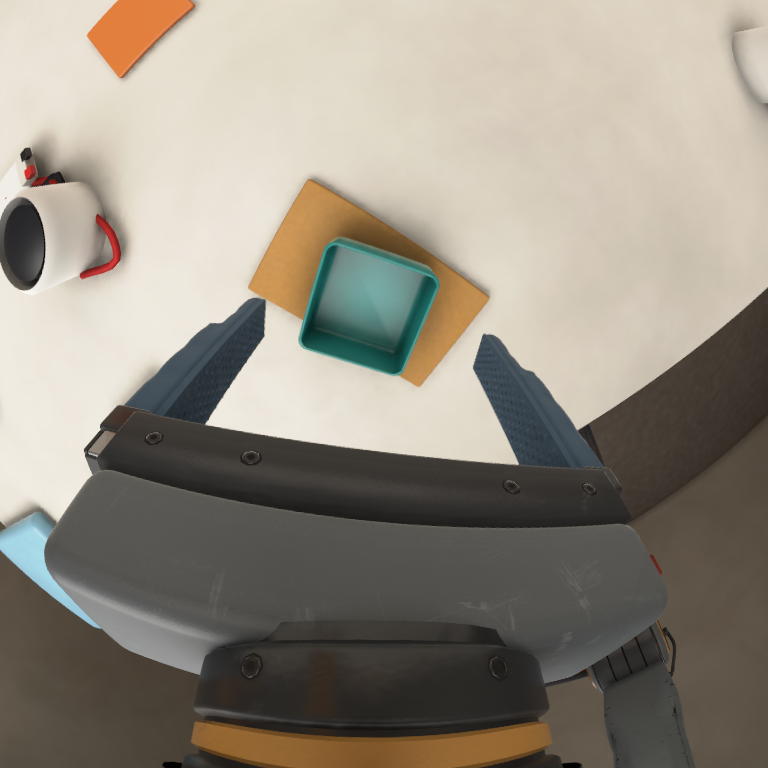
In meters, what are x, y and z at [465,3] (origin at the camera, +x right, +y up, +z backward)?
(0.080, 0.375, -0.200)

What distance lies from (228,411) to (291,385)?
0.10 meters

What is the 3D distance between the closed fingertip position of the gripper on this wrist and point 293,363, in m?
0.21

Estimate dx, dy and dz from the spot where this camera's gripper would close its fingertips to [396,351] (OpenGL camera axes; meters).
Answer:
(0.019, 0.005, -0.170)

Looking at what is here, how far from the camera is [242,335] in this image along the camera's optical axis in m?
0.16

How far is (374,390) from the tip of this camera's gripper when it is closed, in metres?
0.21

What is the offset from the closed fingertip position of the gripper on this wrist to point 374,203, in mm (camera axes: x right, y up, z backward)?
(-3, 144, -107)

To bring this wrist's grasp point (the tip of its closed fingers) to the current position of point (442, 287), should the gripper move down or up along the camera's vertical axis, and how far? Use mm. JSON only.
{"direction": "up", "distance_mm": 68}

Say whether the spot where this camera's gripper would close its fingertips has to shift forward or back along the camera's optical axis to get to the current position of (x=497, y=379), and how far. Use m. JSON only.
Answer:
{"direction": "back", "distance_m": 0.030}

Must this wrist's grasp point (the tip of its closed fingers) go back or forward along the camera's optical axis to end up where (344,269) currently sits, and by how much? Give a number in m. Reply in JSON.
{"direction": "forward", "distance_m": 0.128}

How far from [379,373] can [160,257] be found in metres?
0.29

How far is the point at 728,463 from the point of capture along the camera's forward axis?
1521 millimetres

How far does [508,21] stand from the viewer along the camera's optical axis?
208mm

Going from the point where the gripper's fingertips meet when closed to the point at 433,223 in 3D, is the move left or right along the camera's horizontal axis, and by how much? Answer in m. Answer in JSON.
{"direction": "right", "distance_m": 0.055}

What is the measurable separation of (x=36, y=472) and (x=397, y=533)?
2.999 ft

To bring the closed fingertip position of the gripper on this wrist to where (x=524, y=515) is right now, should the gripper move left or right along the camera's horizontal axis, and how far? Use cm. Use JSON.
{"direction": "right", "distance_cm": 3.7}

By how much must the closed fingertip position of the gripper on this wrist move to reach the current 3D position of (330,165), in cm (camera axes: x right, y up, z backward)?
(-4.5, 17.8, -8.6)

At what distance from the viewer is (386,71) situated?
245 mm

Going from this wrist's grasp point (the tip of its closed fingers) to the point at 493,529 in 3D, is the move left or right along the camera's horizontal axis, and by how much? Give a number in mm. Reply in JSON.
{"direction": "right", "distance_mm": 28}

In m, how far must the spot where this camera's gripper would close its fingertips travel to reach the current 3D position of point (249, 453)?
0.14
